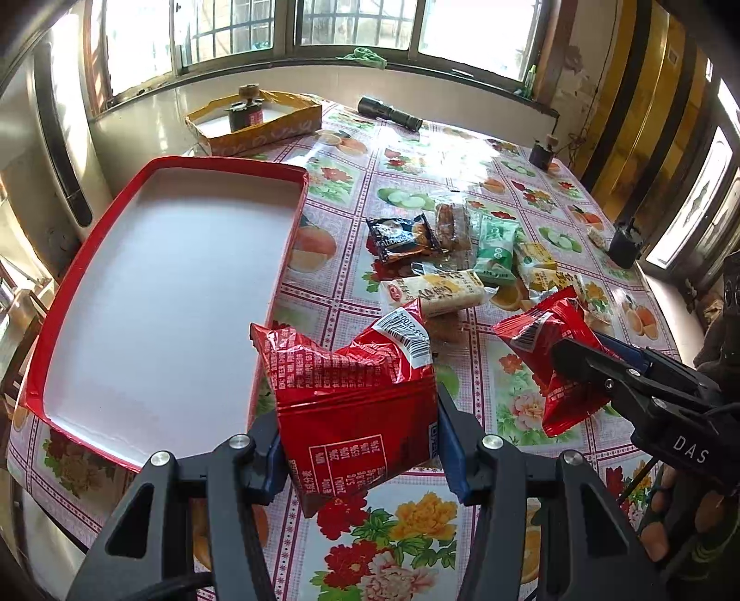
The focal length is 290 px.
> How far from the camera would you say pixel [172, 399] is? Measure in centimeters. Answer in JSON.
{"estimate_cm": 15}
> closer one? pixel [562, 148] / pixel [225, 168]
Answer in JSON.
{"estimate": "pixel [225, 168]"}
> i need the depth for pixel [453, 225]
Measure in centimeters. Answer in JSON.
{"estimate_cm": 28}
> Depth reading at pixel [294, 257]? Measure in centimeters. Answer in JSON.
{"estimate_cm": 25}
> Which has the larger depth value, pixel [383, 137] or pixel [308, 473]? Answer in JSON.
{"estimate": "pixel [383, 137]"}
